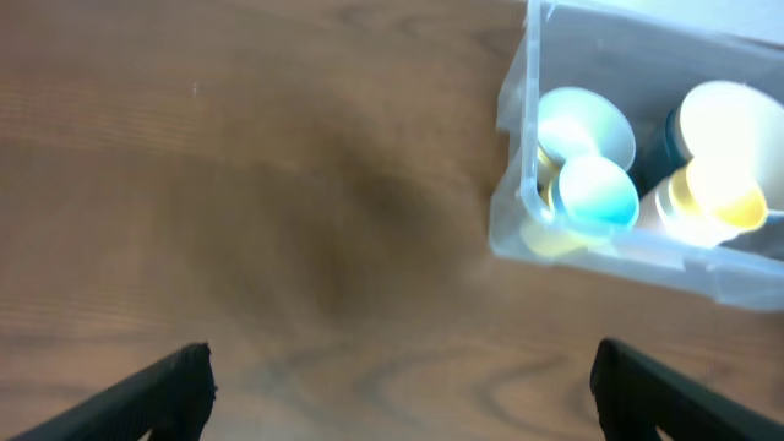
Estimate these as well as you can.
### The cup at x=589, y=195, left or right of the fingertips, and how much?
17.7 centimeters right

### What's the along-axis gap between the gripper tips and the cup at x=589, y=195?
26.3 centimeters

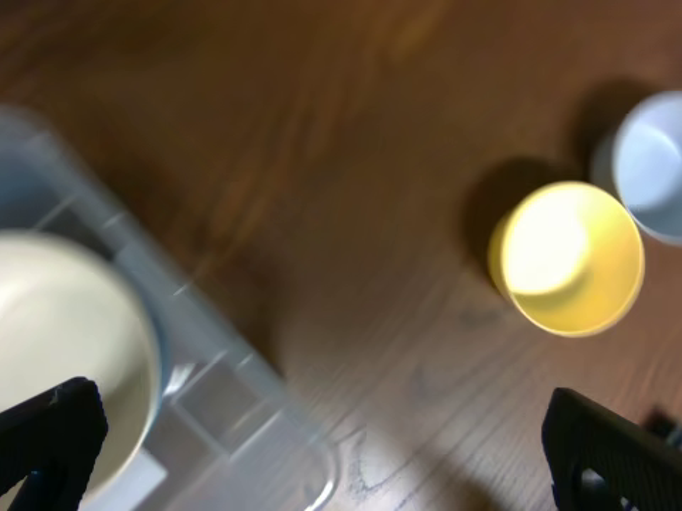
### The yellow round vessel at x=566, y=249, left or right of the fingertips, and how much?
21.6 centimeters right

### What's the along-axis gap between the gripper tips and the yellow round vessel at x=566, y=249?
29.7 centimeters

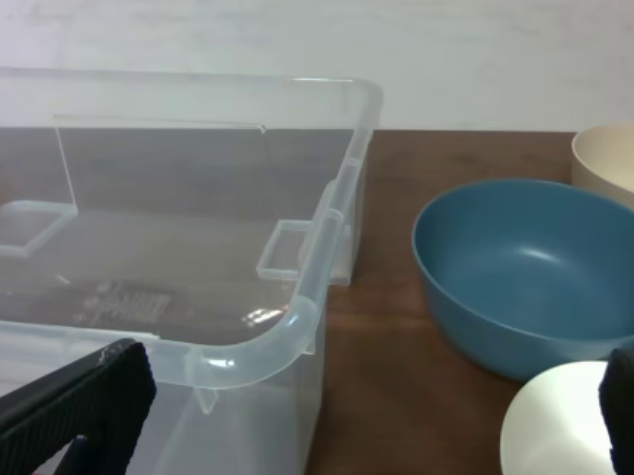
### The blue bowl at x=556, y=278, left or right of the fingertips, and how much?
14.3 centimeters right

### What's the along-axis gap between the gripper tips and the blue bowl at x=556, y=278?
24.0 centimeters

